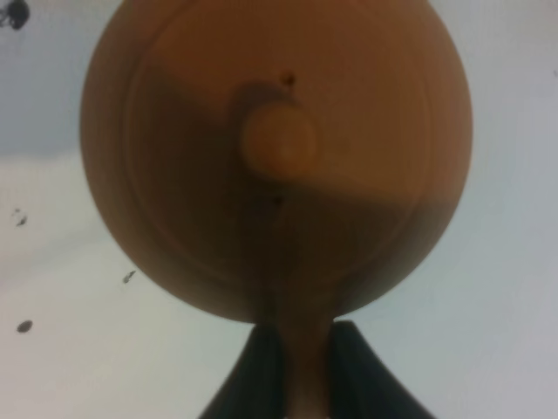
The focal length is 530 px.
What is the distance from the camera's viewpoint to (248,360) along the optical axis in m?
0.10

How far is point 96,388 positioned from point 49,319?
0.10 m

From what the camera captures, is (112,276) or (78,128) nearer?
(78,128)

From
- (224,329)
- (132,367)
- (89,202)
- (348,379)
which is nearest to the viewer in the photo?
(348,379)

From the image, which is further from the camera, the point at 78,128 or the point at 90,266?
the point at 90,266

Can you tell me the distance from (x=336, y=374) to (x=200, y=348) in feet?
1.19

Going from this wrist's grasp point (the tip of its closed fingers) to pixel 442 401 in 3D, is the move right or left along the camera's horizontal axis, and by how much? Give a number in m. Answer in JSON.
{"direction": "right", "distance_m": 0.142}

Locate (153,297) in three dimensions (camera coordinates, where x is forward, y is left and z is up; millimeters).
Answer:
(339, 81, -55)

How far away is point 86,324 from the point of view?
303 millimetres

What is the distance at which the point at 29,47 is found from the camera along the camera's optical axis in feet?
0.61

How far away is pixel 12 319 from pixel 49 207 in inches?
2.53

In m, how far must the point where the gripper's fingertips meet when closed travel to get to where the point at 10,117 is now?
0.14

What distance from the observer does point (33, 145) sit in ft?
0.69

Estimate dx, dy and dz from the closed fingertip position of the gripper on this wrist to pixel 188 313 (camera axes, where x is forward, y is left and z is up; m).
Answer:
(0.269, 0.070, -0.045)

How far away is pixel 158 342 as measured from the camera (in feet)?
1.25

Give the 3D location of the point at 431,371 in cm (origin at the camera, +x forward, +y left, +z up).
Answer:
(45.6, -12.8, -13.6)

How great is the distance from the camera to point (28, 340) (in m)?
0.27

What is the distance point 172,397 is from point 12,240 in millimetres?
270

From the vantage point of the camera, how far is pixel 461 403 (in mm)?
496

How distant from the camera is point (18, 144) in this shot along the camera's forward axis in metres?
0.20

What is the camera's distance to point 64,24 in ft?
0.63

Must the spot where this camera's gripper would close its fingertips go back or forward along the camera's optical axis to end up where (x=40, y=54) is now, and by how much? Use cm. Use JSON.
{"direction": "forward", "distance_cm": 7.0}

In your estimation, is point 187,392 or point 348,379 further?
point 187,392

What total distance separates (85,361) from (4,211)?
0.14 m

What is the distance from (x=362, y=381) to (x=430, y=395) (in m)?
0.42

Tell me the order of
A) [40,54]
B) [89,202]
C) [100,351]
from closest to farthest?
1. [40,54]
2. [89,202]
3. [100,351]

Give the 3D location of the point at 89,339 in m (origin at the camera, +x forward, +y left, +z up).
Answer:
(0.313, 0.112, -0.075)
